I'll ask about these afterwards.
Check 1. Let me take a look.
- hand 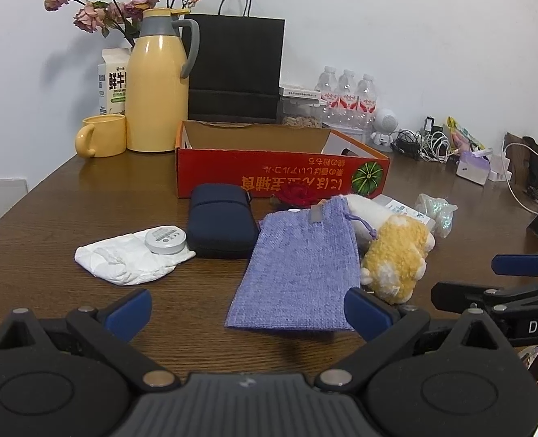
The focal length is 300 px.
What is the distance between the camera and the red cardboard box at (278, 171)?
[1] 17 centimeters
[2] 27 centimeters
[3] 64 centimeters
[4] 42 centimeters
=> [4]
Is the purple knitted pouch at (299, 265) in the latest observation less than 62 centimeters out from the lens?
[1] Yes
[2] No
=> [1]
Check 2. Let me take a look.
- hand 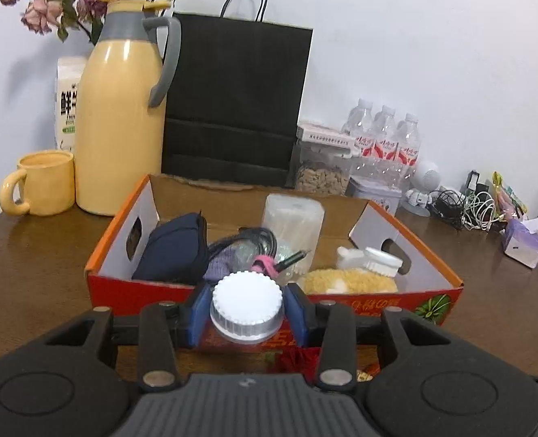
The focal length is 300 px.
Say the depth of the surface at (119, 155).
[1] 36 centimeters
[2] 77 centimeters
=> [1]
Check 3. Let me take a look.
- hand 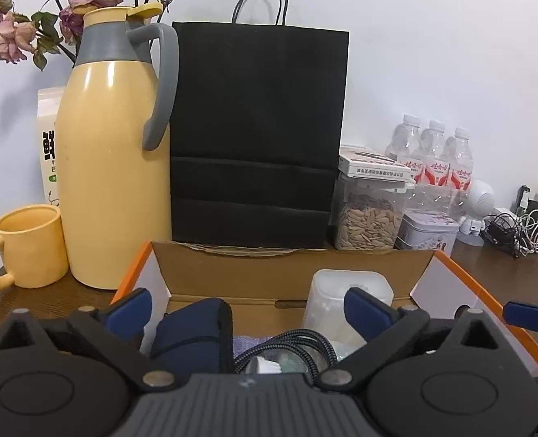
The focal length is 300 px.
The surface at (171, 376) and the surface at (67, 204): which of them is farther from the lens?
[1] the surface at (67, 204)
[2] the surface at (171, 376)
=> [1]
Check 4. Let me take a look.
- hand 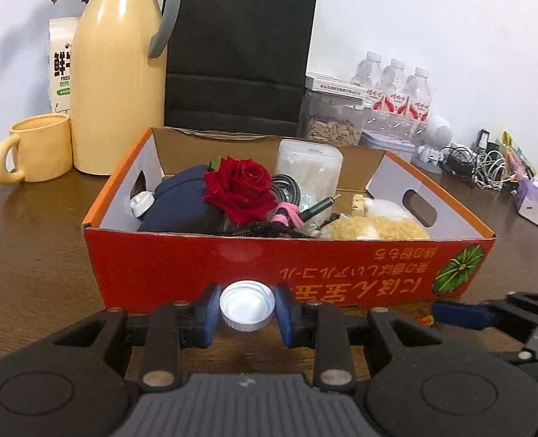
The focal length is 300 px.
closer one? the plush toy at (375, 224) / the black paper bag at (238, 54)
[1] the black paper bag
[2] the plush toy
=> [2]
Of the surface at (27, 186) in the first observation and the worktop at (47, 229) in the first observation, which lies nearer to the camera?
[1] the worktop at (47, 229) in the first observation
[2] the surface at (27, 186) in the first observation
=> [1]
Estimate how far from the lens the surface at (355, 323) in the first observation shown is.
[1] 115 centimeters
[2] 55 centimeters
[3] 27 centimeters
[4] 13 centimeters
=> [4]
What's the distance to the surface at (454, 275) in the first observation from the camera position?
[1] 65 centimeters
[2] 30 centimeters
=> [2]
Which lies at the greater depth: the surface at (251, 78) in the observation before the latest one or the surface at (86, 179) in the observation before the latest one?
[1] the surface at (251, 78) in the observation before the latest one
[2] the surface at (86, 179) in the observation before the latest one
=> [1]
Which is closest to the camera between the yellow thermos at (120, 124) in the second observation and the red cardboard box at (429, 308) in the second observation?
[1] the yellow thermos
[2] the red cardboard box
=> [2]
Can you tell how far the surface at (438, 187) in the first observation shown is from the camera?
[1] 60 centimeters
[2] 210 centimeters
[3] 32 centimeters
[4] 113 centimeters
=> [1]
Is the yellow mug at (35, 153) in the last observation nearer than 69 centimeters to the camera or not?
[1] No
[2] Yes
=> [2]
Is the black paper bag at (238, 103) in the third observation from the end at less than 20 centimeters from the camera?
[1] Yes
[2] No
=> [2]
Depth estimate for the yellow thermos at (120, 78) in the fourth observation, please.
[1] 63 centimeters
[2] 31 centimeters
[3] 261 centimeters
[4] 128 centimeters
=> [2]
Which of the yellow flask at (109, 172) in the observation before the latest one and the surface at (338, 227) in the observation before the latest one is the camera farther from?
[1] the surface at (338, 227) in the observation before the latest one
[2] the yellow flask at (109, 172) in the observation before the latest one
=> [1]
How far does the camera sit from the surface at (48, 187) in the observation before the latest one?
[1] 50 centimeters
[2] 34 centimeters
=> [2]
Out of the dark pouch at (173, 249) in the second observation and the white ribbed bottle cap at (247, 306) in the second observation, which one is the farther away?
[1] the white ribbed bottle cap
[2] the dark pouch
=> [2]
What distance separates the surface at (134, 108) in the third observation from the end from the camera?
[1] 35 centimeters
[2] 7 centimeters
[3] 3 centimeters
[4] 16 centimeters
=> [1]
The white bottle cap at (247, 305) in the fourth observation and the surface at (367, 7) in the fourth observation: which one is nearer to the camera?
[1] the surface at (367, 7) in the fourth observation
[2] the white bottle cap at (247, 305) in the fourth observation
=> [2]
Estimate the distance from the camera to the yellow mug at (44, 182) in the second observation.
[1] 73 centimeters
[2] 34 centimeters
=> [2]
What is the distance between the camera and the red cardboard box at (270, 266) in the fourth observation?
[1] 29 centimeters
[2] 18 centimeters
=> [2]
